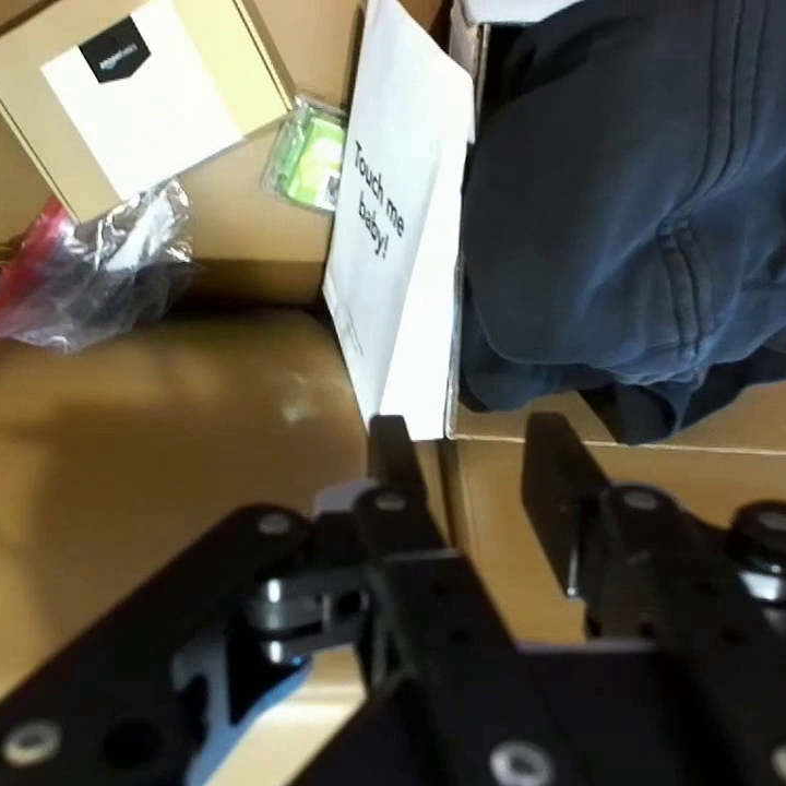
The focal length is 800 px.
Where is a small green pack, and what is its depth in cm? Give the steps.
Pixel: (312, 158)
Endpoints: (296, 205), (318, 102)
Size in pixels = √((318 − 296)² + (205 − 102)²) = 105 px
True size ≈ 9.5 cm
Distance = focal length × true size ÷ size in pixels = 800 × 9.5 ÷ 105 = 72.4 cm
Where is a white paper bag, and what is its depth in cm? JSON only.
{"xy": [383, 206], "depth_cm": 63.5}
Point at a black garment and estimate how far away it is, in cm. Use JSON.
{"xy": [664, 186], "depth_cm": 45.5}
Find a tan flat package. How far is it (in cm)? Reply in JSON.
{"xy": [138, 97], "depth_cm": 69.9}
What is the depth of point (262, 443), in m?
0.675
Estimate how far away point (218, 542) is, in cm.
11.4
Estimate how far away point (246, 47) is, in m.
0.677
